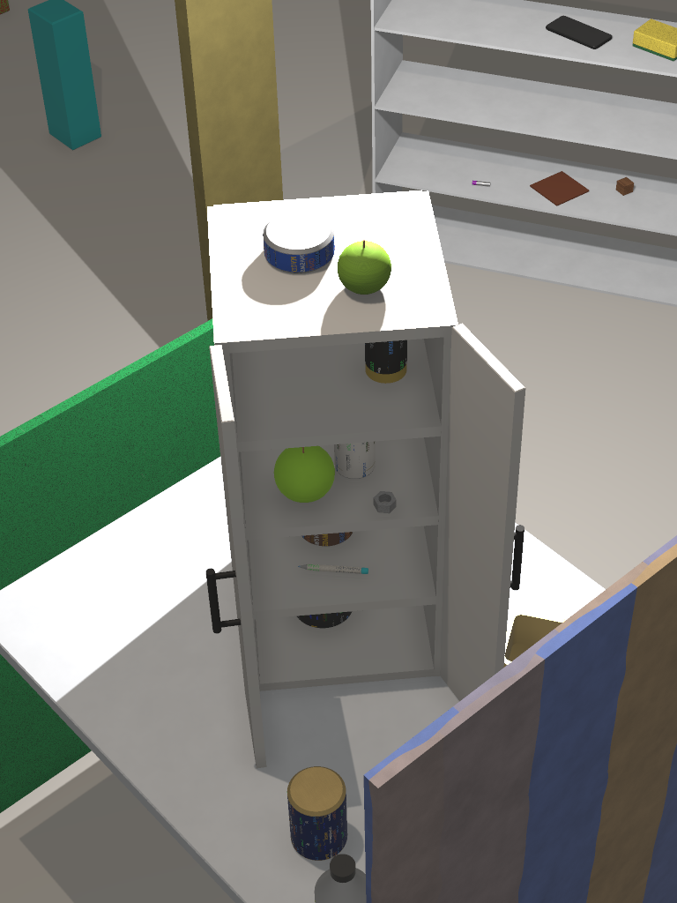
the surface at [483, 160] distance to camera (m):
4.01
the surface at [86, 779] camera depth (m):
2.97
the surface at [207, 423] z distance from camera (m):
2.74
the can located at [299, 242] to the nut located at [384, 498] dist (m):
0.37
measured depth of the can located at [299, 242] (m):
1.89
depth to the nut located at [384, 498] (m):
2.06
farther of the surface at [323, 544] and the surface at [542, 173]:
surface at [542, 173]
